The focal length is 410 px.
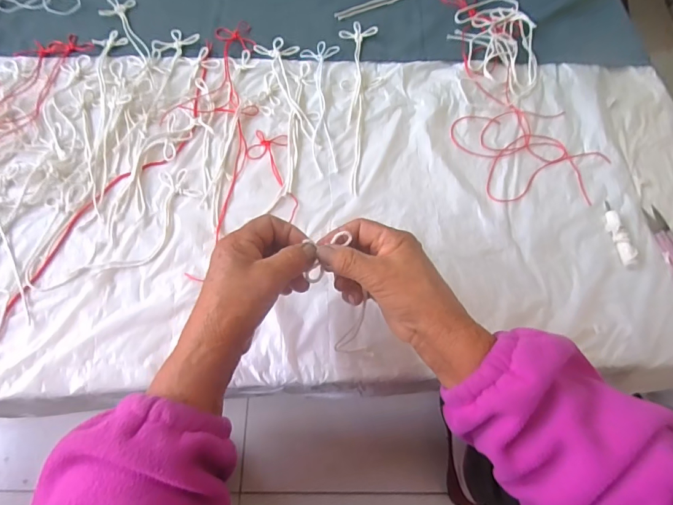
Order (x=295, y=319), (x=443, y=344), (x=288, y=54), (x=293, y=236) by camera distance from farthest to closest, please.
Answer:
1. (x=288, y=54)
2. (x=295, y=319)
3. (x=293, y=236)
4. (x=443, y=344)

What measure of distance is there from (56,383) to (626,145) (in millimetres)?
704

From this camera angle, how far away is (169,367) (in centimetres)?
27.1

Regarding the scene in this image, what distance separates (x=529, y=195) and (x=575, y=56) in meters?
0.26

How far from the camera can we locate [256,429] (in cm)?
75.2

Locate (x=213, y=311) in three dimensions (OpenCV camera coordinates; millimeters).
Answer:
(-84, 40, 275)

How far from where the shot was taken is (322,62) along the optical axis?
1.781ft

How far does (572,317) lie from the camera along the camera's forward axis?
0.43m

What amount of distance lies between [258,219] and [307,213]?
0.466 ft

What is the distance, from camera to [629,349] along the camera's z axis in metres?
0.42

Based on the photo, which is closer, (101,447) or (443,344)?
(101,447)

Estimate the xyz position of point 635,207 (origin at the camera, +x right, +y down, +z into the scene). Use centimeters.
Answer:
(35.9, -5.4, 48.8)

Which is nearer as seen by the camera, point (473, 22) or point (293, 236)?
point (293, 236)

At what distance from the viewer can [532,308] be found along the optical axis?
43.1cm

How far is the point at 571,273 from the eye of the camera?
449 mm

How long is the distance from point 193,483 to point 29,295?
11.77 inches

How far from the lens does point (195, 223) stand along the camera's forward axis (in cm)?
44.7

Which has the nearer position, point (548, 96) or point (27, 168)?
point (27, 168)

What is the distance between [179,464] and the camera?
23.6cm

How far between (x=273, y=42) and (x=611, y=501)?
59.0 centimetres

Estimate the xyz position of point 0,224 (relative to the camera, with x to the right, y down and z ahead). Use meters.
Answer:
(-0.364, -0.030, 0.439)

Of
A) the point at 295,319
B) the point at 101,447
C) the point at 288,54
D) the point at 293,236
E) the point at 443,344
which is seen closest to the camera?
the point at 101,447

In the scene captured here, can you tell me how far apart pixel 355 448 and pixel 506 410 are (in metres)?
0.55
